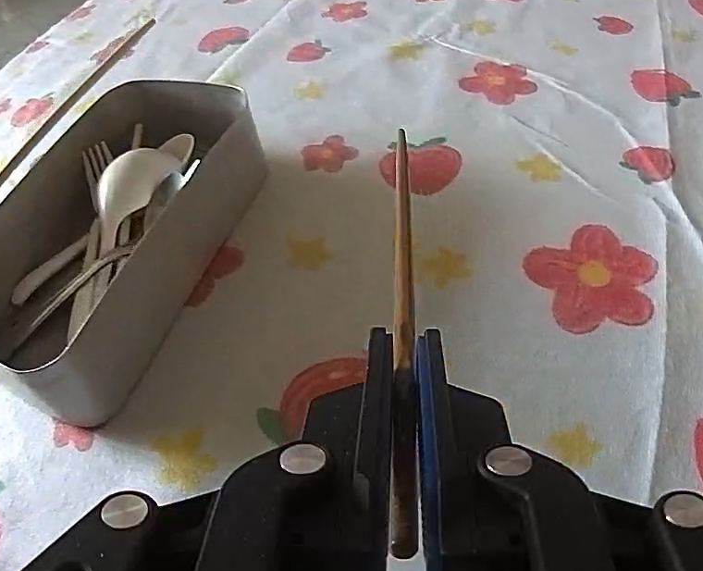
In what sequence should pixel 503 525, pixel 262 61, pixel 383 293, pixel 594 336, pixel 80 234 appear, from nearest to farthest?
1. pixel 503 525
2. pixel 594 336
3. pixel 383 293
4. pixel 80 234
5. pixel 262 61

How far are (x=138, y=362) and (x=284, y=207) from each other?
12.6 cm

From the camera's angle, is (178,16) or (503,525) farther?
(178,16)

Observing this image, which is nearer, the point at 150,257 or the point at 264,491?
the point at 264,491

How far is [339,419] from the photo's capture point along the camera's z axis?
10.0 centimetres

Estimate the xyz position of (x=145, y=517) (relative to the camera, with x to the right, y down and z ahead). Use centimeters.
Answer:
(-3.0, 3.4, 7.3)

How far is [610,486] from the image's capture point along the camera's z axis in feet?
0.67

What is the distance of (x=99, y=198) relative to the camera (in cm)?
30.6

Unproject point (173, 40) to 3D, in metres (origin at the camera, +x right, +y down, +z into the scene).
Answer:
(-0.179, -0.233, 0.501)

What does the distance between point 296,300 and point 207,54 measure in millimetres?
296

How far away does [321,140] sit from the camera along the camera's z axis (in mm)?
366

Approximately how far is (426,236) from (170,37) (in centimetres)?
37.3

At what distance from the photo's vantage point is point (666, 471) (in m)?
0.20

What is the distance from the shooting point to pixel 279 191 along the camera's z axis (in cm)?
34.1

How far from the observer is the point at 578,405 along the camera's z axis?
229 mm

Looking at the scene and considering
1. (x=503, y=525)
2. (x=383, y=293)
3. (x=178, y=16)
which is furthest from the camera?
(x=178, y=16)

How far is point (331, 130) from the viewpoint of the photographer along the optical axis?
1.215 feet

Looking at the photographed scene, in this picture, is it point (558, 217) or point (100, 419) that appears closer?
point (100, 419)

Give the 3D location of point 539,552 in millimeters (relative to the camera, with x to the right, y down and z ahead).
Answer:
(23, 35, 65)

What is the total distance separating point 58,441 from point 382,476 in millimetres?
229

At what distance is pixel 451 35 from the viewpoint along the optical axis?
16.95 inches

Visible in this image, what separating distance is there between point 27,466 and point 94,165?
0.20 meters

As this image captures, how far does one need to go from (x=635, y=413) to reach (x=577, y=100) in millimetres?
232
